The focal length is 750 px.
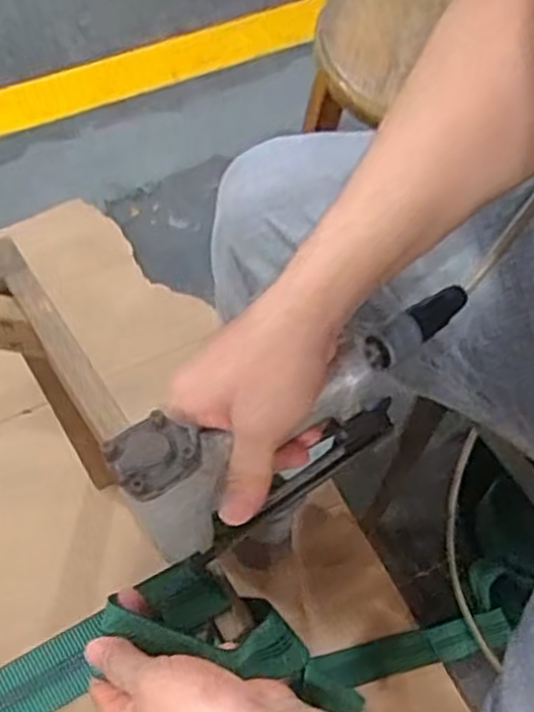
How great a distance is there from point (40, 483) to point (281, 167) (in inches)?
23.53

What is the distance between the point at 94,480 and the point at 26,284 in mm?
422

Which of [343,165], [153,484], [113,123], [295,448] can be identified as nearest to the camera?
[153,484]

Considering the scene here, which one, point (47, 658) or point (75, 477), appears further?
point (75, 477)

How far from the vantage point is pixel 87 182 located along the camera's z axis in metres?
1.301

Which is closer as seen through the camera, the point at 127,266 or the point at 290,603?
the point at 290,603

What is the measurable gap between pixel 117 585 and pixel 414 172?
72.6 cm

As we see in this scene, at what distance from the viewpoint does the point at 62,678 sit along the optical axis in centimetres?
46.4

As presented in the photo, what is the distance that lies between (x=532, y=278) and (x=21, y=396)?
2.600 feet

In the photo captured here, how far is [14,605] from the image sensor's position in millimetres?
907

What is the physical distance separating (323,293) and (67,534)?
27.18 inches

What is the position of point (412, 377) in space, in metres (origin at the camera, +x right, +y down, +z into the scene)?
(0.109, 0.021, 0.570)

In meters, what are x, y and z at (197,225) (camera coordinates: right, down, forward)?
(-0.111, -0.194, 1.271)

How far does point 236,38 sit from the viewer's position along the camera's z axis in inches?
58.44

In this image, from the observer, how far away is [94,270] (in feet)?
4.017

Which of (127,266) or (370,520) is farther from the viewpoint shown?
(127,266)

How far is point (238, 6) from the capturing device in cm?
180.4

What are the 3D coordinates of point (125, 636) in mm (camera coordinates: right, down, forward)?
(-86, 171, 429)

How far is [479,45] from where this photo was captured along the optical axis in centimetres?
40.8

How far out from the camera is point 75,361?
2.012ft

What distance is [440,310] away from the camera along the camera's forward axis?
0.505 m

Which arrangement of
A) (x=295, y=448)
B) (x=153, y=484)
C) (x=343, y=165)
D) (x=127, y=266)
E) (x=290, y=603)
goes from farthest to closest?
(x=127, y=266)
(x=290, y=603)
(x=343, y=165)
(x=295, y=448)
(x=153, y=484)

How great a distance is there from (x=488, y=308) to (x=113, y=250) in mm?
839
